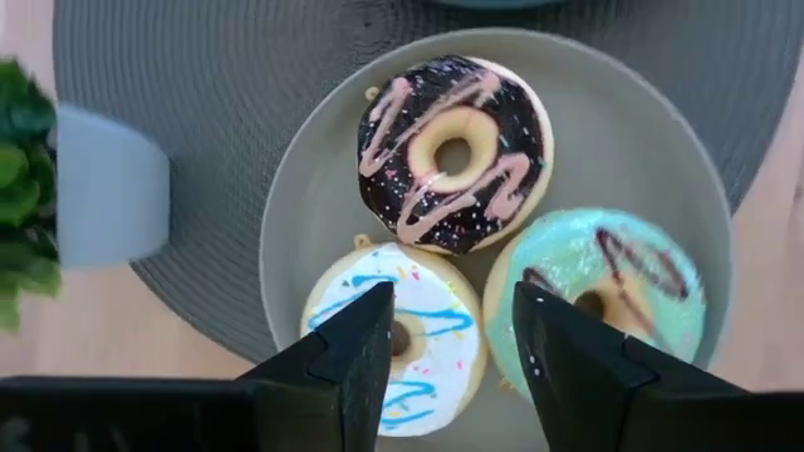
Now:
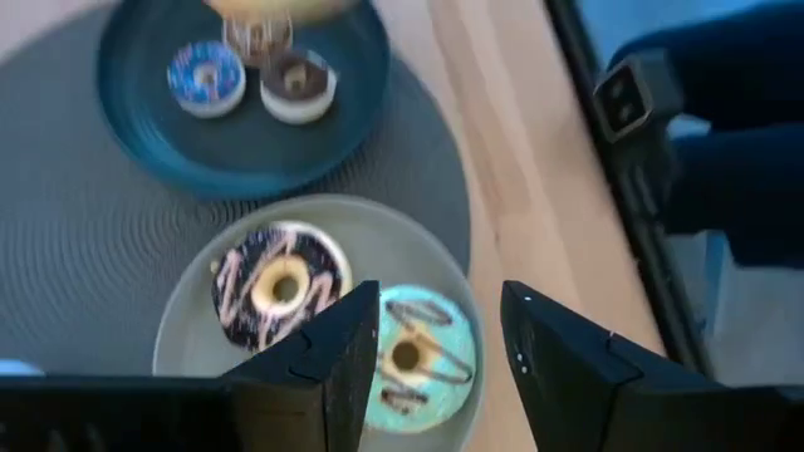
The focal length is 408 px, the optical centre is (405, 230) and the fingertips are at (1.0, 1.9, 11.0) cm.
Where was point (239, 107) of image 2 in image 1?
out of view
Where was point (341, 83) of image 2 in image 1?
out of view
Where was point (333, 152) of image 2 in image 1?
out of view
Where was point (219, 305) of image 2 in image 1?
[364, 146]
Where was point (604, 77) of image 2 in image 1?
out of view
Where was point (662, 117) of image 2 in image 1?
out of view
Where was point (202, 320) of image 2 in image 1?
[339, 157]
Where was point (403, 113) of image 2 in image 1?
out of view
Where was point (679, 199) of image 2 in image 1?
out of view
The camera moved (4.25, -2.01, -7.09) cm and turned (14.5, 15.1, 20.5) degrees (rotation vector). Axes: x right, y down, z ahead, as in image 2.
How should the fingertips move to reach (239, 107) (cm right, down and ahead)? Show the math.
Match in image 1: out of view, so can't triangulate
Estimated depth ~ 27.6 cm
Right of the camera = (x - centre x) * depth / focal length = (239 - 405) * 27.6 / 408 = -11.2 cm
Down from the camera = (y - centre y) * depth / focal length = (107 - 230) * 27.6 / 408 = -8.3 cm
From the fingertips = (right, down, depth) - fingertips = (-11.2, -8.3, 27.6) - (1.0, 1.9, 11.0) = (-12.2, -10.2, 16.6) cm
Would the fingertips close on that exact spot? no
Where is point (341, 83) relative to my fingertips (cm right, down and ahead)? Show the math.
Match in image 1: out of view, so can't triangulate
Estimated depth ~ 28.2 cm
Right of the camera = (x - centre x) * depth / focal length = (341 - 405) * 28.2 / 408 = -4.4 cm
Down from the camera = (y - centre y) * depth / focal length = (83 - 230) * 28.2 / 408 = -10.2 cm
From the fingertips = (right, down, depth) - fingertips = (-4.4, -10.2, 28.2) - (1.0, 1.9, 11.0) = (-5.4, -12.1, 17.2) cm
Would the fingertips close on that exact spot? no
